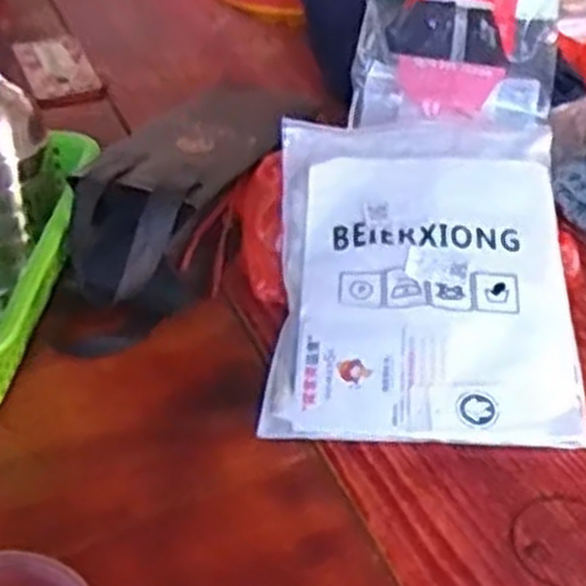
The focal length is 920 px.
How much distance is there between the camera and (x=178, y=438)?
635 millimetres

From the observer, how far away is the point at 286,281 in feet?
2.374

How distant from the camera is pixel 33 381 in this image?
26.96 inches

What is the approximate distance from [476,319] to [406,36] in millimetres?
316

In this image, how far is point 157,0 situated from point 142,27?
0.045 m

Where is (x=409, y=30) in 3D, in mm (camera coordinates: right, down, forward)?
(107, -238, 858)

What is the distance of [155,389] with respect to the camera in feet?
2.204

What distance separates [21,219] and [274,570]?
1.170 ft

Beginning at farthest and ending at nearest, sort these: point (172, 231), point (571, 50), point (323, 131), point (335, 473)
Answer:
point (571, 50)
point (323, 131)
point (172, 231)
point (335, 473)

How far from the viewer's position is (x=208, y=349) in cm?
69.8

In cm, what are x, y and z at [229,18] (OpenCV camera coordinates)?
(-8.0, -34.8, 121.9)

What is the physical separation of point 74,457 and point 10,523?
0.068 metres

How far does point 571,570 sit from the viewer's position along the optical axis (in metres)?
0.538

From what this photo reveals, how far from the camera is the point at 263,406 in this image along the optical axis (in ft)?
2.114

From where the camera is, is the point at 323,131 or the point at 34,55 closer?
the point at 323,131

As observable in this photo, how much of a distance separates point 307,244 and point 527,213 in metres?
0.179

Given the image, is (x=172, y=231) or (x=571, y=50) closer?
(x=172, y=231)

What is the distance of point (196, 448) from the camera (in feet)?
2.053

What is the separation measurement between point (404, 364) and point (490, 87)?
307 millimetres

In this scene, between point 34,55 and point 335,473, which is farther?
point 34,55

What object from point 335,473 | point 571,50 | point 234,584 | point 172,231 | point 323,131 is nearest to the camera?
point 234,584

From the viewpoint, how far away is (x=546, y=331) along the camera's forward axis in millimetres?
667

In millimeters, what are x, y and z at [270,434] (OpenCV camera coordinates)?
(-16, 98, 631)
